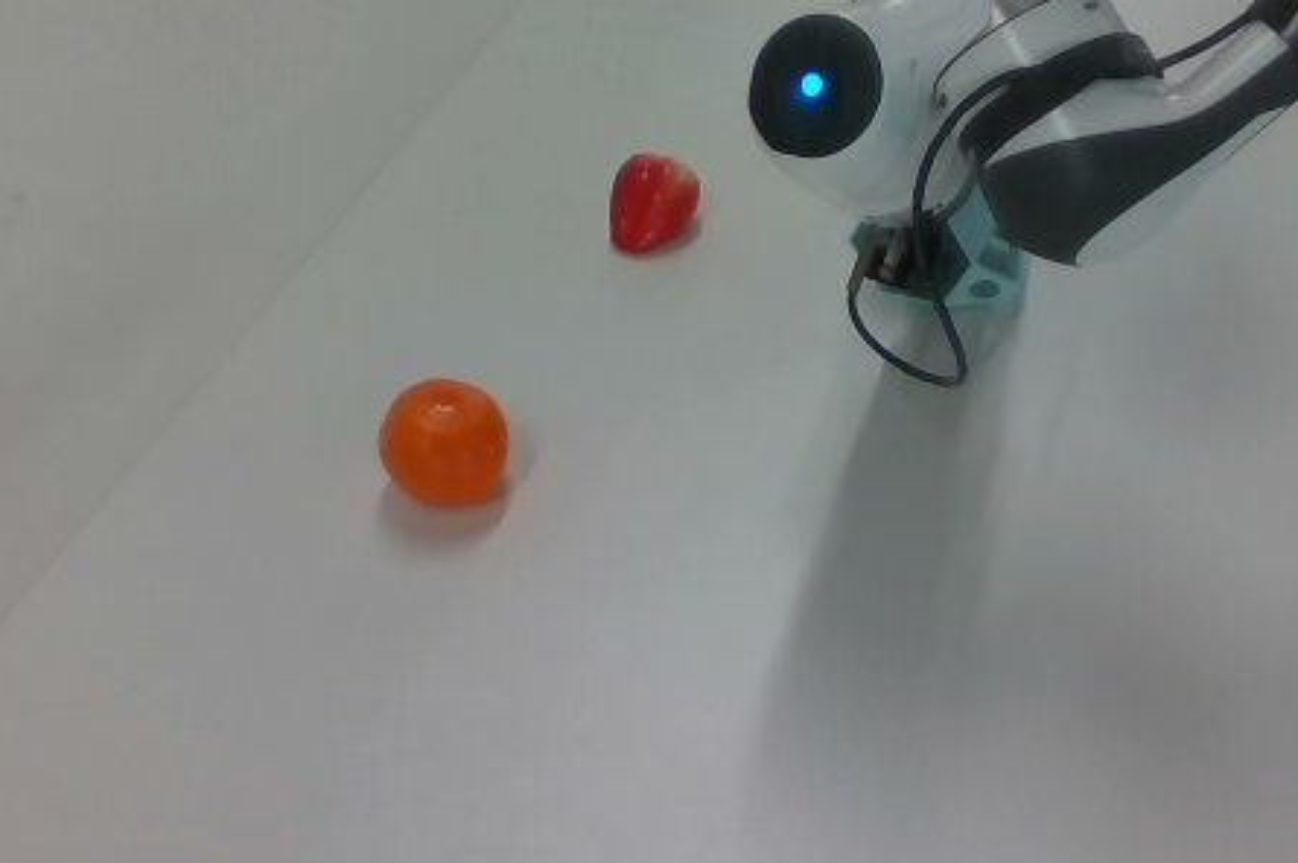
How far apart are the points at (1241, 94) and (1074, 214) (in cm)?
8.9
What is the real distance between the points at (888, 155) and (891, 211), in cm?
9.5
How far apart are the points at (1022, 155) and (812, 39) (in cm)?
11.1
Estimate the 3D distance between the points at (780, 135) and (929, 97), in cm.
7.9
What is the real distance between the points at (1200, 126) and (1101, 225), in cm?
6.2
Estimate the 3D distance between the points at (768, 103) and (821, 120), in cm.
2.9
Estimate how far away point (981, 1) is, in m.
0.83
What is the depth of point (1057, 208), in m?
0.81
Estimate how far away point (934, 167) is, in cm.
91.7
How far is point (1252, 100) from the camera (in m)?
0.79
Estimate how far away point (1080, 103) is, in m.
0.81
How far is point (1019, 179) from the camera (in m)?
0.83
